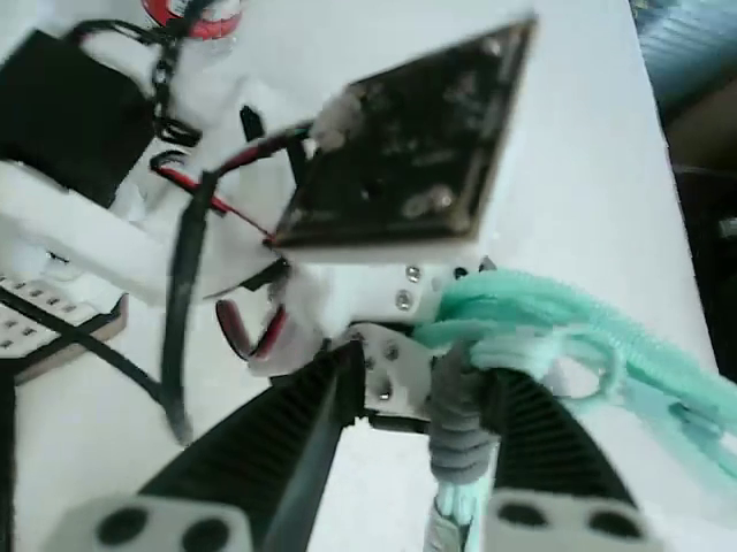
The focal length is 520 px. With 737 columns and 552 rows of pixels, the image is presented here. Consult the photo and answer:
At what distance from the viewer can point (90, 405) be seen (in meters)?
0.277

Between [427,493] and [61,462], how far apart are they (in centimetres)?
20.9

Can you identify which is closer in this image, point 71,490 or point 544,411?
point 544,411

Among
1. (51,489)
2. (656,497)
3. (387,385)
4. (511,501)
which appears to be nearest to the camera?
(511,501)

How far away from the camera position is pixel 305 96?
34.2cm

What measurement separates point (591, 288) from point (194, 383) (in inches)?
11.38

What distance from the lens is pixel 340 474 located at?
1.035 ft

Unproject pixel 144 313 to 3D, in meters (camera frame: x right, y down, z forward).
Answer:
(-0.132, 0.021, 0.291)

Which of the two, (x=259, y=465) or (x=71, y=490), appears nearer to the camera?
(x=259, y=465)

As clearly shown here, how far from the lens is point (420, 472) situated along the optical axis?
33.2 centimetres

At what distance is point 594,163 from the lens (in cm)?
41.3

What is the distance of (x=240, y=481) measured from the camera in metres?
0.082

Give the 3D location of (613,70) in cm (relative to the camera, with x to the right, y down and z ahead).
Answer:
(19.2, -17.1, 43.2)

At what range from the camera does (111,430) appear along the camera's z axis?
10.96 inches

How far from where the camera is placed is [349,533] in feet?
1.025

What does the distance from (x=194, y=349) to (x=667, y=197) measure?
0.388m

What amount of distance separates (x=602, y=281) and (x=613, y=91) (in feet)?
0.525

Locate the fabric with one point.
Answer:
[541, 329]
